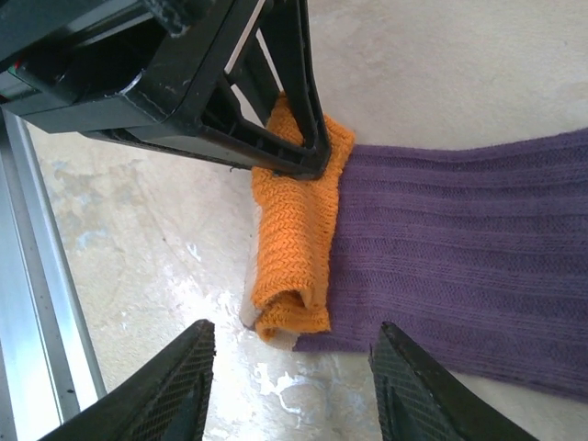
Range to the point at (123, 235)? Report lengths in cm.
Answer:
17.8 cm
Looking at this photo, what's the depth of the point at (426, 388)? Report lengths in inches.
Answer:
2.6 in
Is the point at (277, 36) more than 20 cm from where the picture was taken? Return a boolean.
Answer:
false
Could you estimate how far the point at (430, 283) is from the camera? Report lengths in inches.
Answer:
5.2 in
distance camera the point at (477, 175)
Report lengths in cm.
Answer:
14.3 cm
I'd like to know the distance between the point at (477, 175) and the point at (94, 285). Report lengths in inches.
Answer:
7.0 in
